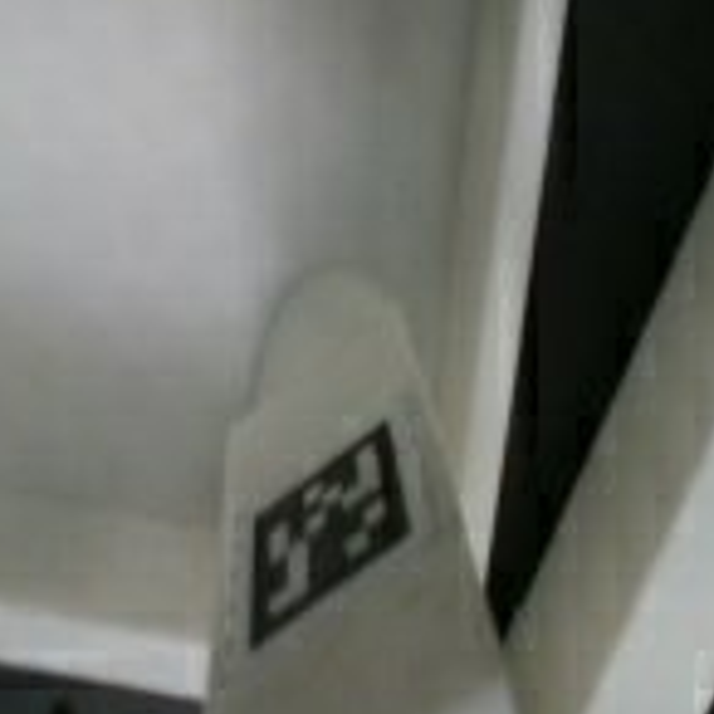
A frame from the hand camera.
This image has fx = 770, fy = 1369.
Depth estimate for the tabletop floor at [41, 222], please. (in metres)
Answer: approx. 0.146 metres
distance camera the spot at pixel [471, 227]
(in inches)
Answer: approx. 5.8 inches
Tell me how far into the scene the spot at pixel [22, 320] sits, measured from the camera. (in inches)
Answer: approx. 5.9 inches
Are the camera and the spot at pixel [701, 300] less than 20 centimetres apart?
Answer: yes
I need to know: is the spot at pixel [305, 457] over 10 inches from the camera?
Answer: no
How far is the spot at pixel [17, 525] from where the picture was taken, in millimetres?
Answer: approx. 148 millimetres
